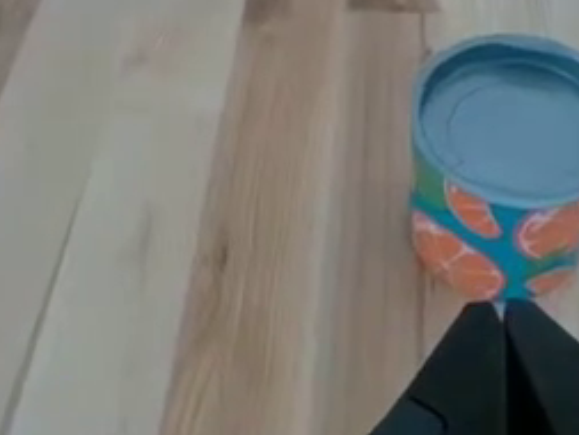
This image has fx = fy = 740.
Need to know the nearer one: the point at [129, 335] or the orange-labelled can seen at [520, 168].
The orange-labelled can seen at [520, 168]
Need to know the nearer one: the point at [156, 319] or the point at [56, 115].
The point at [156, 319]
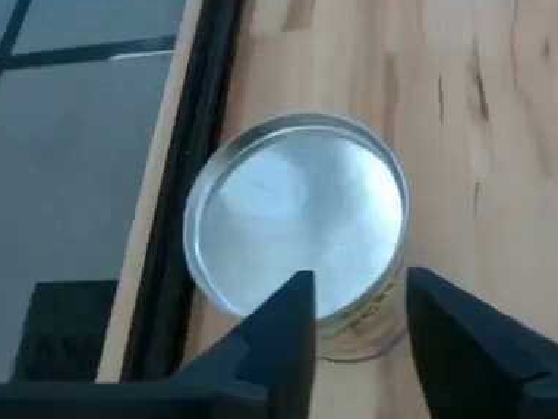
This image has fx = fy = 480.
Need to know the nearer one: the point at [400, 5] or the point at [513, 97].
The point at [513, 97]
Need to know the nearer one: the point at [491, 284] or the black frame rail seen at [158, 290].
The point at [491, 284]
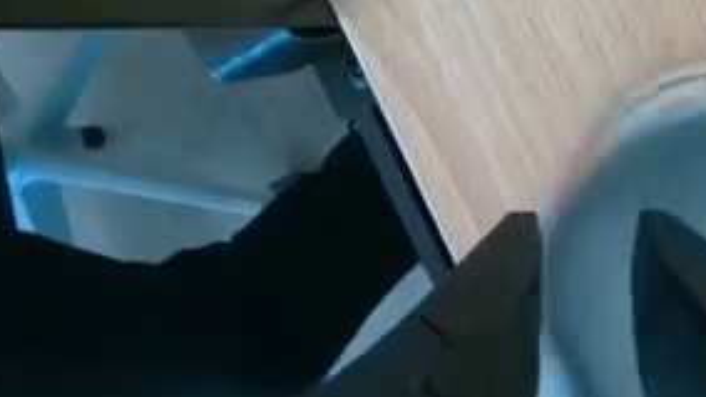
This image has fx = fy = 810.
Need to know the nearer one: the point at [694, 284] or the point at [540, 65].
The point at [694, 284]
Need to know the nearer one: the point at [172, 189] or the point at [396, 8].
The point at [396, 8]
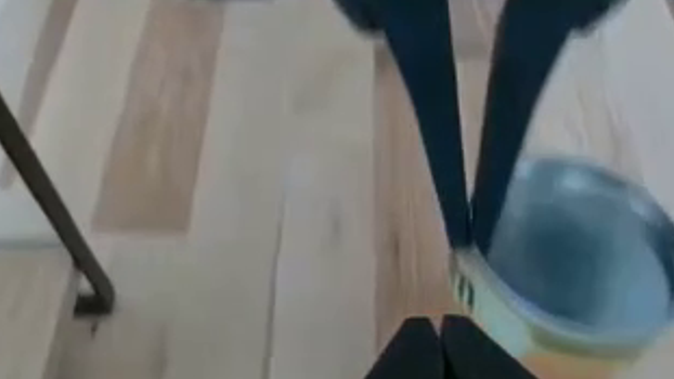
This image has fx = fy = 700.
Need to know the nearer one: the point at [122, 178] or the orange-labelled can seen at [577, 271].
The orange-labelled can seen at [577, 271]
Need to know the nearer one: the point at [33, 59] or the point at [282, 291].
The point at [282, 291]
